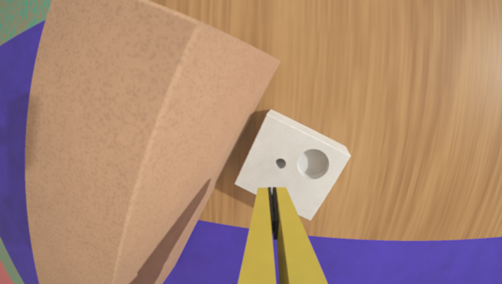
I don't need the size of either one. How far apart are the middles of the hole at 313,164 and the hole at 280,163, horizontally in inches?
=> about 0.9in
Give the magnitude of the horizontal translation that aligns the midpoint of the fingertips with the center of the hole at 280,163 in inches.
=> about 0.1in
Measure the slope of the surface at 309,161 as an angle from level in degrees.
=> about 0°
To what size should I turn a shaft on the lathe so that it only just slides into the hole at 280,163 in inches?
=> about 0.3in
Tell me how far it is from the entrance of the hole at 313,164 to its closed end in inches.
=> about 0.3in
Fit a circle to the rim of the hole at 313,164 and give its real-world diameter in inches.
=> about 0.9in
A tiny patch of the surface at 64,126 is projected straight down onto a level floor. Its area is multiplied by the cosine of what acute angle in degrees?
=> about 0°
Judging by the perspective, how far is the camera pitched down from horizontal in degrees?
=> about 71°
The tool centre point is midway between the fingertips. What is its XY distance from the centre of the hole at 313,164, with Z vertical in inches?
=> about 1.0in
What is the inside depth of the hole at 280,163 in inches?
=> about 0.6in
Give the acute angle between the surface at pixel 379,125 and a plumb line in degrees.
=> about 90°
